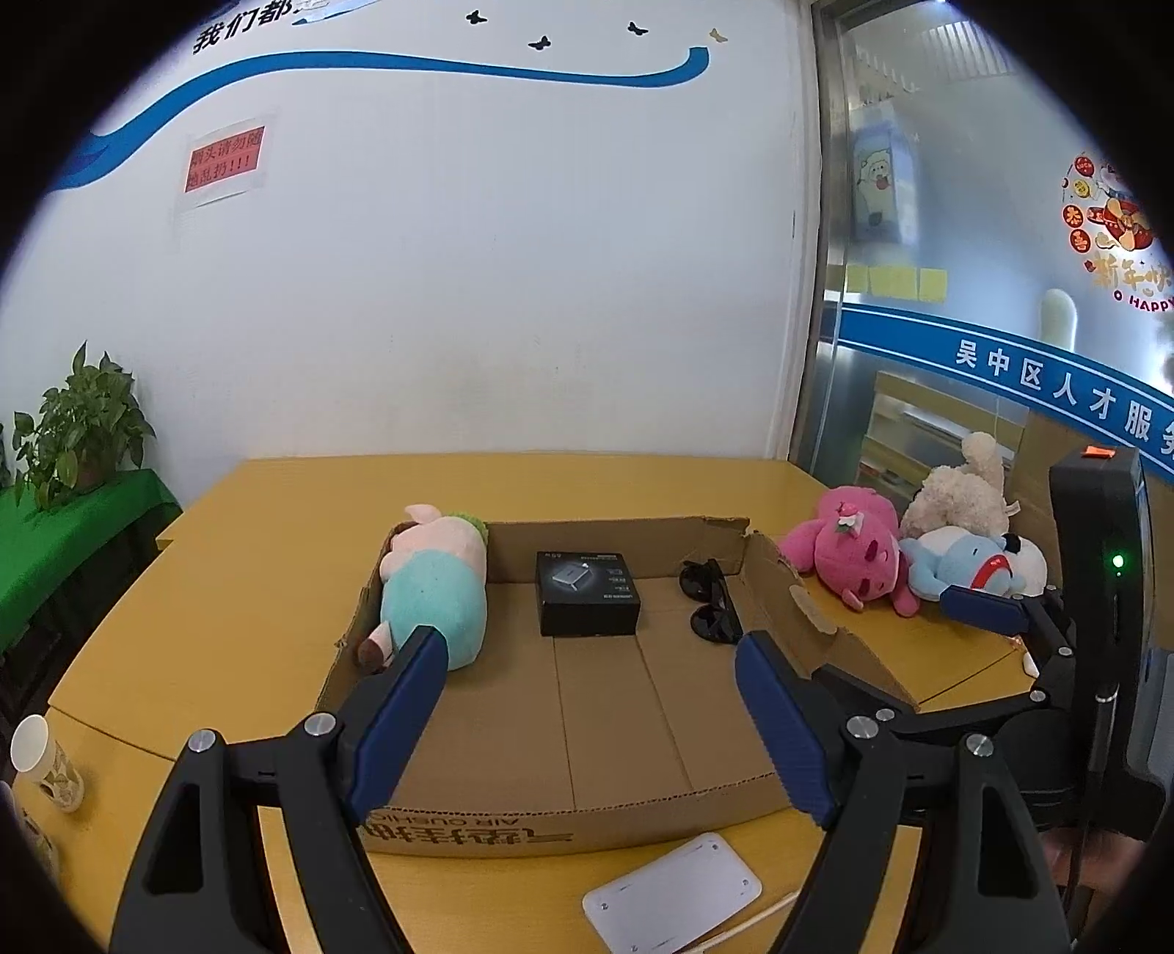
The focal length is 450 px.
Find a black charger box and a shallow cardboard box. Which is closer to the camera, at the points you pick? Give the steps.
Black charger box: at (588, 594), depth ≈ 44.2 cm
Shallow cardboard box: at (552, 746), depth ≈ 31.9 cm
Compare the depths: 31.9 < 44.2
Answer: shallow cardboard box
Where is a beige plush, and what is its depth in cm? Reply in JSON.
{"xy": [963, 494], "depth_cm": 49.1}
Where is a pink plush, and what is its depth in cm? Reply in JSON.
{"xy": [850, 544], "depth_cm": 50.2}
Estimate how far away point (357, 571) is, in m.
0.511
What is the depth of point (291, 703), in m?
0.313
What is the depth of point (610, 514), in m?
0.722
